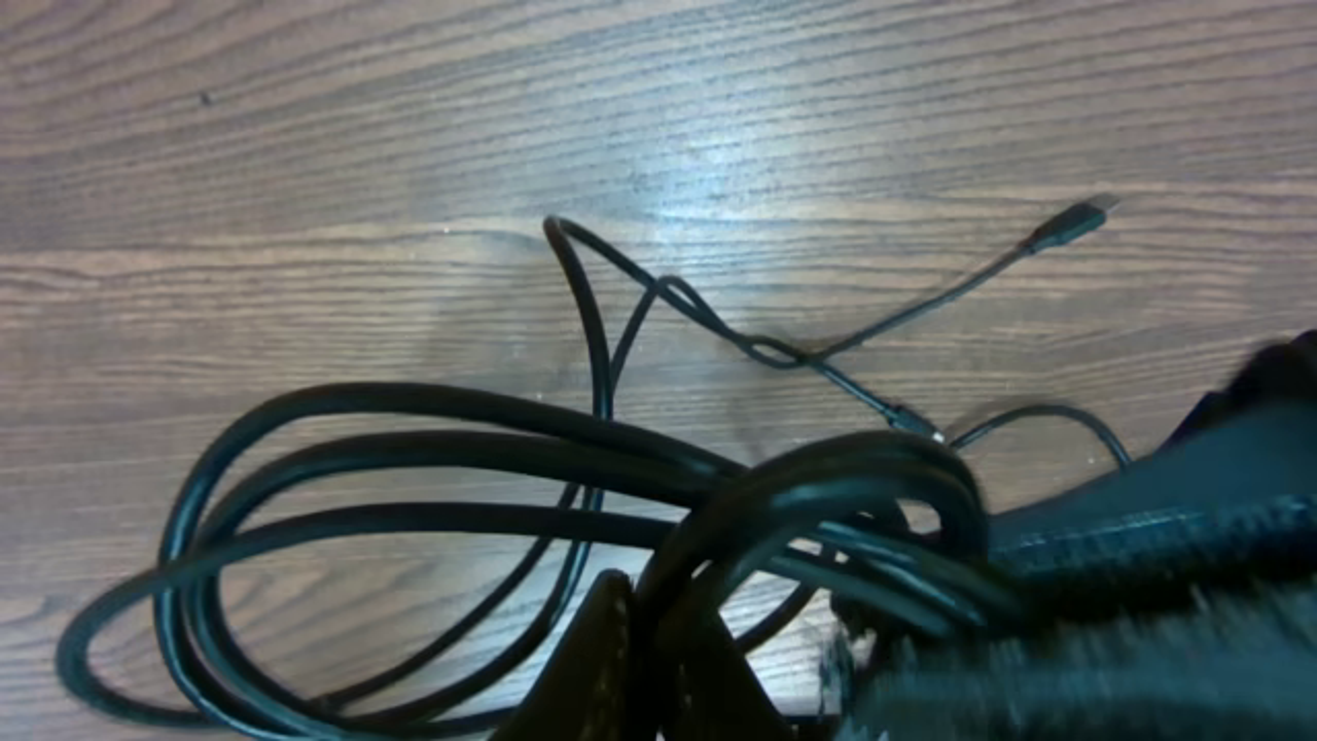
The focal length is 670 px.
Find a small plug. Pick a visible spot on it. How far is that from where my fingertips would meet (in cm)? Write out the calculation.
Where the fingertips would meet: pixel (654, 608), depth ≈ 9.5 cm
Small plug: pixel (1081, 217), depth ≈ 32.7 cm
Forward = object depth - fingertip depth = 32.7 - 9.5 = 23.2 cm
Right of the fingertips ≈ 20.8 cm
Down from the fingertips ≈ -11.0 cm
Straight-line distance = √(forward² + right² + down²) = √(23.2² + 20.8² + (-11.0)²) = 33.0 cm
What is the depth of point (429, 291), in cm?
31.0
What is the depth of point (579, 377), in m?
0.321
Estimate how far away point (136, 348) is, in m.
0.305
